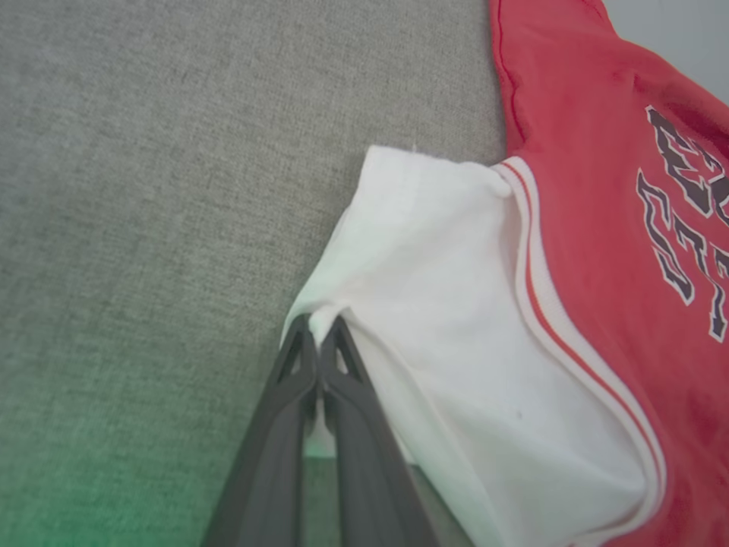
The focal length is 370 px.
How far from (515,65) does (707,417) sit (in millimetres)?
165

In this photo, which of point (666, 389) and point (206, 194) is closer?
point (206, 194)

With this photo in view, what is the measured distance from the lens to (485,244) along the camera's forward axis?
13.1 centimetres

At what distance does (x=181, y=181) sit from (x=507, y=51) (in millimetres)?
154

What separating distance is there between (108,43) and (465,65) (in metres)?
0.13

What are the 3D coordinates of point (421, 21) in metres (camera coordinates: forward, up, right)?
(0.158, 0.107, 0.024)

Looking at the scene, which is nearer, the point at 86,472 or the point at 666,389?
the point at 86,472

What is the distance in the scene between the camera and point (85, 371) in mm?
74

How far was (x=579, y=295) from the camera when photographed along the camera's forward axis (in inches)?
5.55

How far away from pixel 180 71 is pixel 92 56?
0.075 feet

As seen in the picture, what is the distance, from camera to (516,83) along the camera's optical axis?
0.524 ft

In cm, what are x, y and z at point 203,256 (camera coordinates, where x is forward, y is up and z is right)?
(9.0, 0.4, -4.0)

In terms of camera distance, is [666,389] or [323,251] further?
[666,389]

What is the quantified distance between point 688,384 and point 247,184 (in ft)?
0.61

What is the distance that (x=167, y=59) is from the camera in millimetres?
100

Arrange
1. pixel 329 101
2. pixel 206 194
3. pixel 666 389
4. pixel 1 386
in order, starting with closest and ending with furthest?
pixel 1 386
pixel 206 194
pixel 329 101
pixel 666 389

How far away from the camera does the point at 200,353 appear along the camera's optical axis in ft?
0.28

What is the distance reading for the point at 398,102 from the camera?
5.20 inches

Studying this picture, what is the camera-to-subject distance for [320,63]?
123 millimetres

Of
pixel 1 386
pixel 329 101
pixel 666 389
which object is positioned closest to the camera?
pixel 1 386

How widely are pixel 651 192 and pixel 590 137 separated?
4.9 centimetres

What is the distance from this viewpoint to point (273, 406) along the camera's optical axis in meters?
0.07

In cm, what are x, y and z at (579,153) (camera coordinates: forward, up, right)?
(16.5, 5.1, 9.1)
